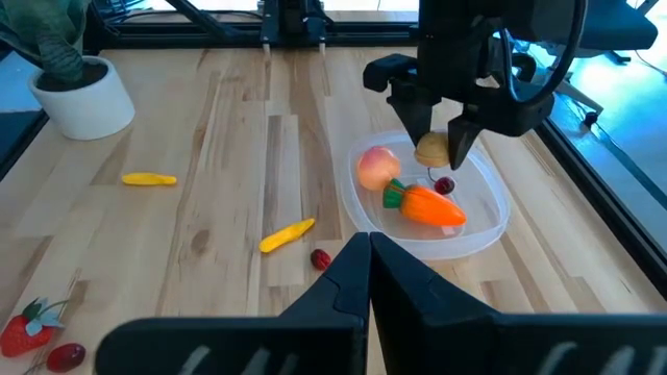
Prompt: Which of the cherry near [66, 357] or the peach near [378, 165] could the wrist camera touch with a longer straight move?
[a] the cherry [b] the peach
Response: b

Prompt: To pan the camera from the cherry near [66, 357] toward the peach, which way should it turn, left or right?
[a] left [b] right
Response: b

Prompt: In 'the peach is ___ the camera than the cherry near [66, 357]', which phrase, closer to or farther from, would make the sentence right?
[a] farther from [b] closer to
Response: a

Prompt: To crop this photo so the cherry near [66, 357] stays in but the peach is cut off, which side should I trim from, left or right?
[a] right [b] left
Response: a

